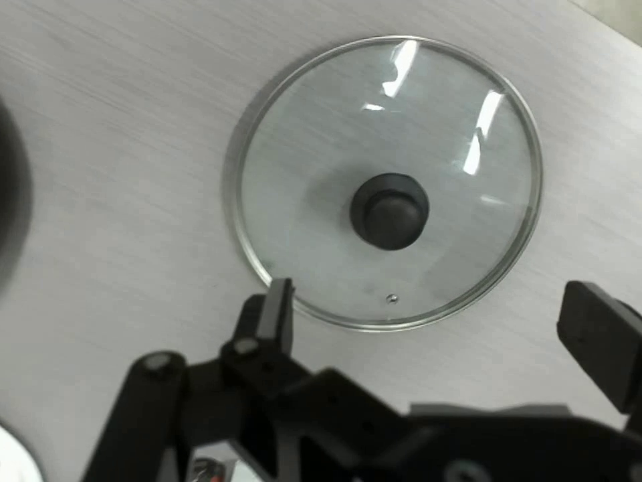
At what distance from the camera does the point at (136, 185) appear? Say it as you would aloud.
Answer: Four hundred seven millimetres
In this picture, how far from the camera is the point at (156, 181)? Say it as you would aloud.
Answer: Four hundred five millimetres
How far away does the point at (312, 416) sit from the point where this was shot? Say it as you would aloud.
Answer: Eighty-eight millimetres
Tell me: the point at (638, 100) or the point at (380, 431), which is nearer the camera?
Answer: The point at (380, 431)
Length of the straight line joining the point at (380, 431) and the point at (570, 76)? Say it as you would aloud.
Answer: Three hundred sixty-three millimetres
